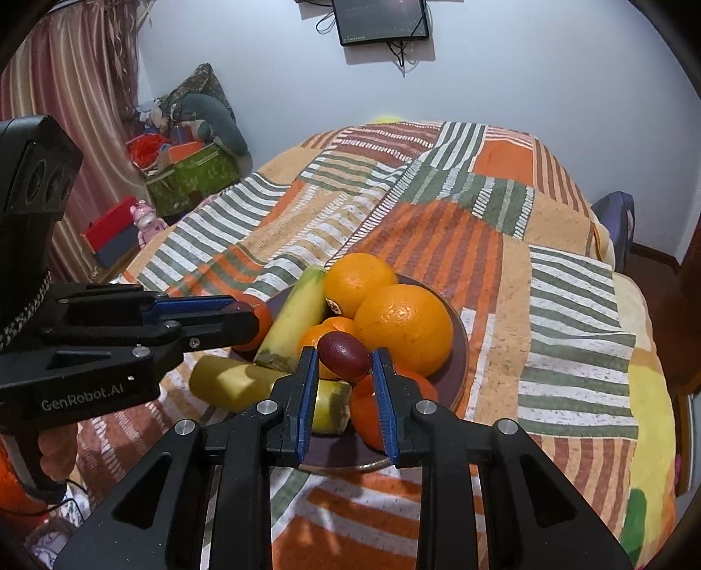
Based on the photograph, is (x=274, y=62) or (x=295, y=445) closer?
(x=295, y=445)

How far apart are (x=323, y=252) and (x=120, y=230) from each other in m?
0.949

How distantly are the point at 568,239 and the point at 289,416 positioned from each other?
1.444 ft

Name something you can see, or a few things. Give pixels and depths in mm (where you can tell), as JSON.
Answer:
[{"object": "patchwork striped cover", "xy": [460, 197], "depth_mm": 332}, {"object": "screen", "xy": [378, 19]}, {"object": "plate", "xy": [460, 342], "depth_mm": 182}]

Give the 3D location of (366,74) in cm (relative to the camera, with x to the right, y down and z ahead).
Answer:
(11.2, -99.6, 95.5)

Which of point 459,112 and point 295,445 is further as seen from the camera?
point 459,112

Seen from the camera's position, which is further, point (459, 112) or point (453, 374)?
point (459, 112)

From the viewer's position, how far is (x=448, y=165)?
42.1 cm

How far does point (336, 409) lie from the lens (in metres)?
0.148

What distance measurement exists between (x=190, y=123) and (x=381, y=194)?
1.476 meters

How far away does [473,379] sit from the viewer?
0.178m

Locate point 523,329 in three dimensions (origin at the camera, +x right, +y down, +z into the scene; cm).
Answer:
(14.9, 3.2, 18.5)

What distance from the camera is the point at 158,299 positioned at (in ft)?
0.413

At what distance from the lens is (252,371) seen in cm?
16.4

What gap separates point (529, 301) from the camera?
21.1 centimetres

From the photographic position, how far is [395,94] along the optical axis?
99.0 cm

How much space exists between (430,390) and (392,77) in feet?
4.279

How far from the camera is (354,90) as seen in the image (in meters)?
1.031
